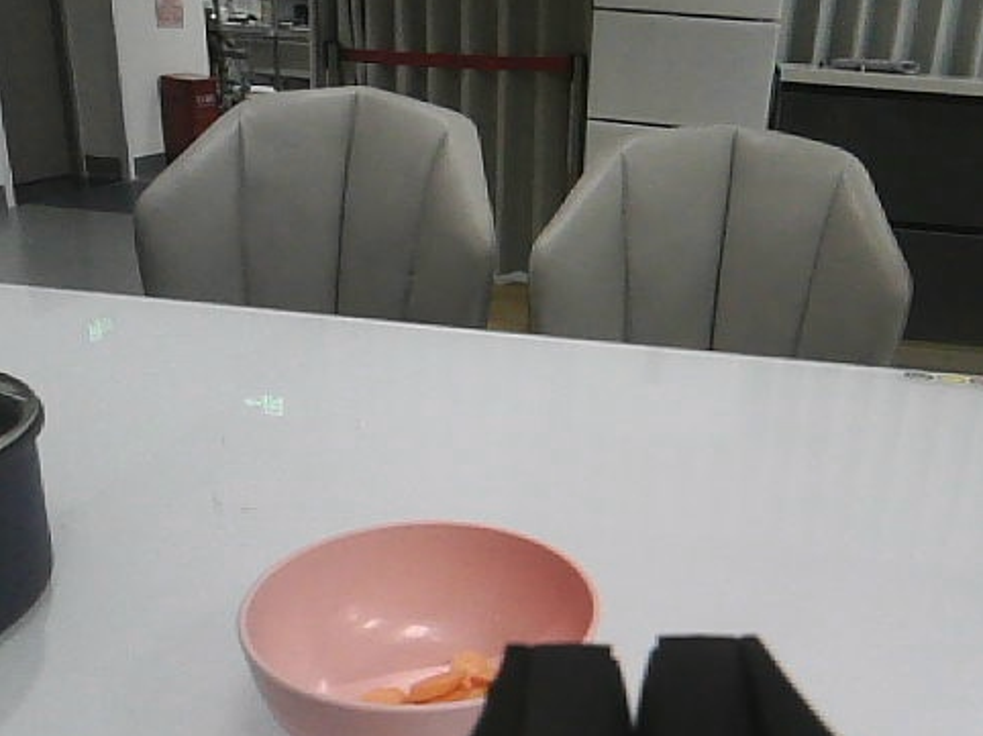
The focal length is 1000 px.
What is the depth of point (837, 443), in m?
0.743
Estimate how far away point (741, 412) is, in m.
0.790
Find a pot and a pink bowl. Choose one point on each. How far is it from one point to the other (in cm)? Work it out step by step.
Pot: at (7, 527), depth ≈ 43.5 cm
Pink bowl: at (368, 608), depth ≈ 43.1 cm
Difference across the image ≈ 15.9 cm
Depth difference = 43.5 - 43.1 = 0.4 cm
Straight-line distance = √(difference across the image² + depth difference²) = √(15.9² + 0.4²) = 15.9 cm
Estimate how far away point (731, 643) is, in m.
0.109
